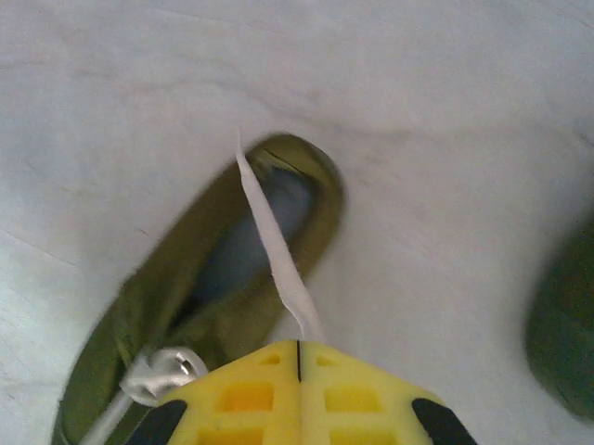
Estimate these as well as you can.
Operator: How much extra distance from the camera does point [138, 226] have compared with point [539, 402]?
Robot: 5.3cm
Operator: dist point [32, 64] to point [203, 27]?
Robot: 14.3cm
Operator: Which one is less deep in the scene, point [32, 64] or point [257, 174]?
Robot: Point [257, 174]
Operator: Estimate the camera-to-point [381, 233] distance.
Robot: 22.6cm
